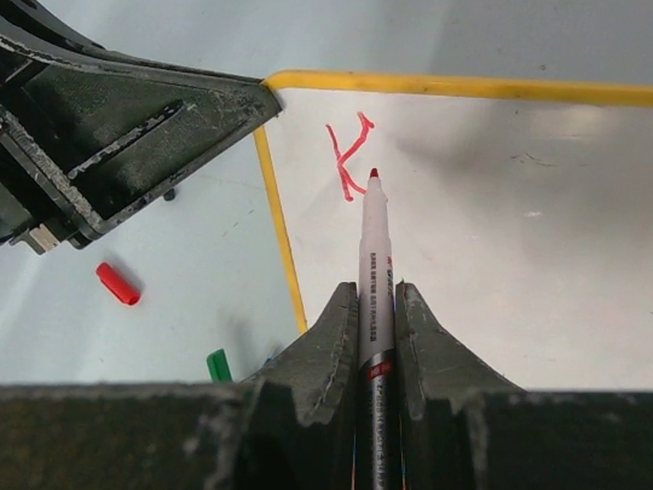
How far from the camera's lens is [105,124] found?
0.666 feet

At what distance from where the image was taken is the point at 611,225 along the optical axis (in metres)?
0.18

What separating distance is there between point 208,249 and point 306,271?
0.550ft

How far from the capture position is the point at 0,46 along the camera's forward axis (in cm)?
18.7

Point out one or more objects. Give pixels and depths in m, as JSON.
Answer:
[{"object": "red cap", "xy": [120, 283], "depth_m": 0.422}, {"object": "white marker", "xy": [373, 247], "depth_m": 0.151}]

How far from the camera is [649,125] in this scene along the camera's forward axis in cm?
15.8

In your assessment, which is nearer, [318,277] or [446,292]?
[446,292]

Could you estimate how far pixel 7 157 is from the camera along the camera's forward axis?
19.8 centimetres

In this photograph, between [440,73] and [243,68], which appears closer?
[440,73]

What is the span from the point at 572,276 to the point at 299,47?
302mm

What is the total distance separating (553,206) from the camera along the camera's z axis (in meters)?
0.19

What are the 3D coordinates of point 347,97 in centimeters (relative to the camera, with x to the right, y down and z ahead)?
(0.8, -5.6, 19.7)

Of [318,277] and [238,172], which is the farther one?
[238,172]

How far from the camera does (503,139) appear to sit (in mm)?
181

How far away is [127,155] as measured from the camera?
20.8cm

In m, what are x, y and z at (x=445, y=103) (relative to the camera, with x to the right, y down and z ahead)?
(0.043, -0.051, 0.182)

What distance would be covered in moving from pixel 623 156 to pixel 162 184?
17.1 centimetres

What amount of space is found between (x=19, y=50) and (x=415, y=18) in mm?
283
